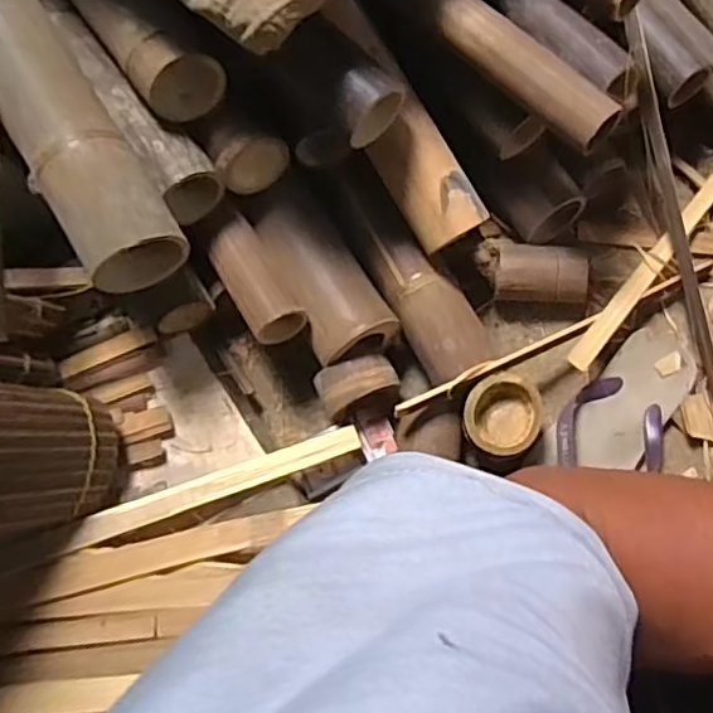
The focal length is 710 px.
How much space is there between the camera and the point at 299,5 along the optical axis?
1.690ft

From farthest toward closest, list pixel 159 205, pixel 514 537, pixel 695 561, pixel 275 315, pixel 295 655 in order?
pixel 275 315
pixel 159 205
pixel 695 561
pixel 514 537
pixel 295 655

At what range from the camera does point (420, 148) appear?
0.634 meters

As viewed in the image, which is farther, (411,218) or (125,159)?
(411,218)

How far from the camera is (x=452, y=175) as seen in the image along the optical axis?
2.095ft

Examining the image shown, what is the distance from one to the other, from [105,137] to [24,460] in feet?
0.812

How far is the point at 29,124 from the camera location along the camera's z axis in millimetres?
596

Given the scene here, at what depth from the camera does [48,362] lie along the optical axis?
2.234 feet

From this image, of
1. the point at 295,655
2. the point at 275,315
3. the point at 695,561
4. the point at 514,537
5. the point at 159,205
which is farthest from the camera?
the point at 275,315

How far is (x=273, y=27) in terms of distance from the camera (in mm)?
517

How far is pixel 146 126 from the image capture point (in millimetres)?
644

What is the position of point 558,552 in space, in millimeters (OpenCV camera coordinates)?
(69, 65, 231)

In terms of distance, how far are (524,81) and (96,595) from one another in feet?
1.769

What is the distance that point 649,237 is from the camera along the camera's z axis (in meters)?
0.710

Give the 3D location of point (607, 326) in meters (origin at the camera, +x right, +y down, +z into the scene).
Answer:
(0.248, -0.029, 0.654)

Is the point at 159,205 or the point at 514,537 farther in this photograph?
the point at 159,205

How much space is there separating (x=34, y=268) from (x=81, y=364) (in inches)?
3.57

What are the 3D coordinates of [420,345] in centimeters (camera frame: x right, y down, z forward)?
(6.6, -1.2, 66.9)

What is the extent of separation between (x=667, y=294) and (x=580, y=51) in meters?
0.269

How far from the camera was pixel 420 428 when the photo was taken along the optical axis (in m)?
0.662

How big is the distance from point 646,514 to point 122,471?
0.507 m

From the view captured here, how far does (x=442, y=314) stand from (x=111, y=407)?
30.0cm

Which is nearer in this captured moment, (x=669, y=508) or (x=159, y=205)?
(x=669, y=508)
